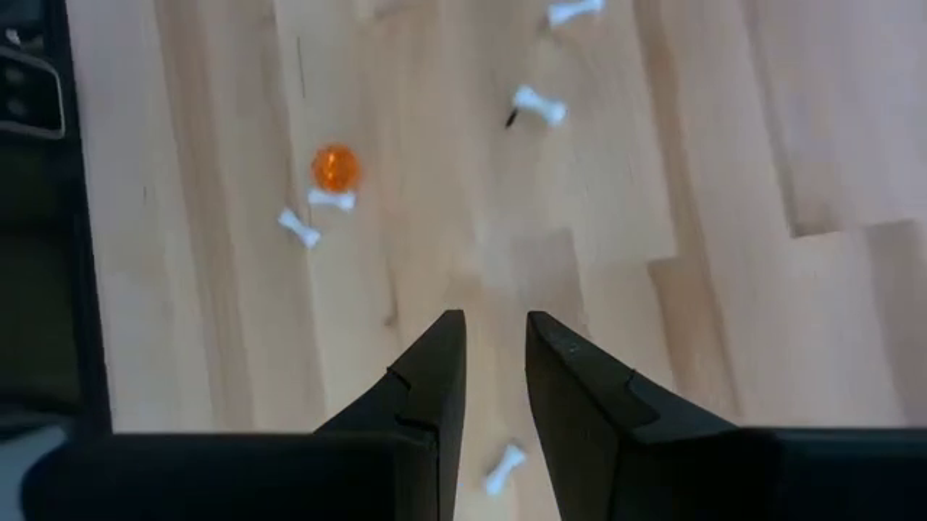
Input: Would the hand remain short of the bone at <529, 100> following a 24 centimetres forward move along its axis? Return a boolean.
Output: False
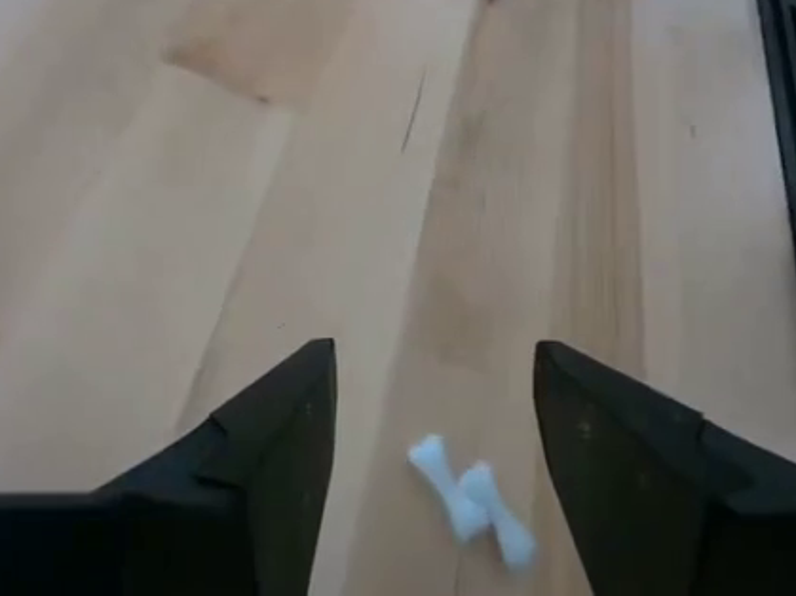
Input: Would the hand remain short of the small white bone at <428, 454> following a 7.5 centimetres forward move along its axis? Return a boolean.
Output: False
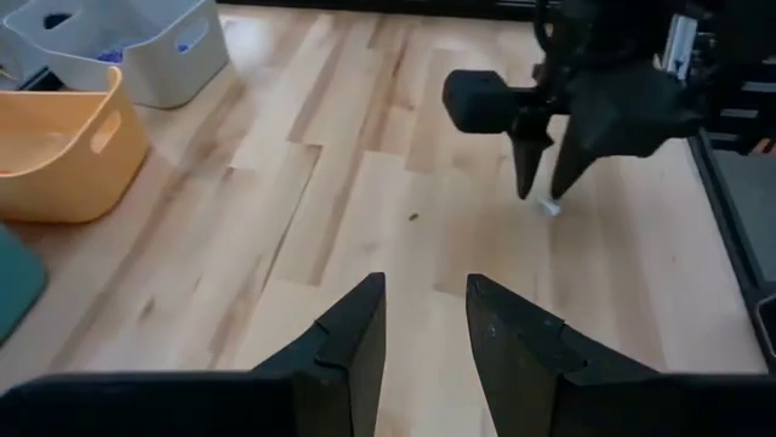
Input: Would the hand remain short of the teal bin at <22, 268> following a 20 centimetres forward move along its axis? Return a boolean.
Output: False
